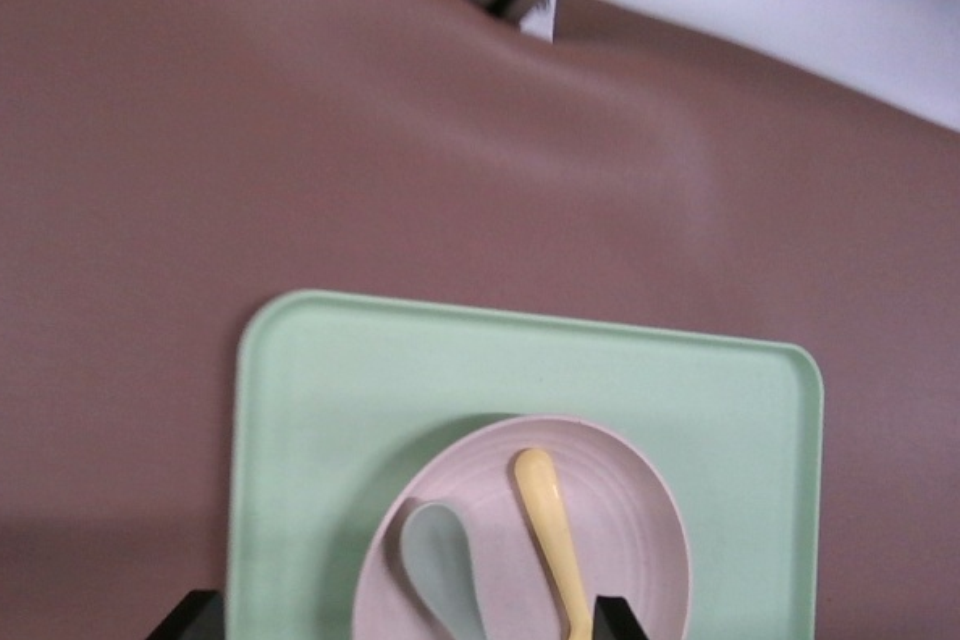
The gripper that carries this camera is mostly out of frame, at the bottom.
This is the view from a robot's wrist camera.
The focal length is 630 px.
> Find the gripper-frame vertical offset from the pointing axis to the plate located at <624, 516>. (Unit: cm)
2.3cm down
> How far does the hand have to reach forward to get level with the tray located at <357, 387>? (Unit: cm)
~14.2cm
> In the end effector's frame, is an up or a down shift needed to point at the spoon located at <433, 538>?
down
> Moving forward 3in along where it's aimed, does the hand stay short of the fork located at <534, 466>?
yes
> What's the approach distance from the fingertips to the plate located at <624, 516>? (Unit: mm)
~186mm
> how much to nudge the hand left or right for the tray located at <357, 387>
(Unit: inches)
1.3in to the left
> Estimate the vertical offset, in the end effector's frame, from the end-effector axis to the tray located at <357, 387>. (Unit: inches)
2.1in up
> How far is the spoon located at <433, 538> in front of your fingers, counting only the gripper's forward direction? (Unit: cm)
~14.3cm
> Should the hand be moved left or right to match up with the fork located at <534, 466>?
right
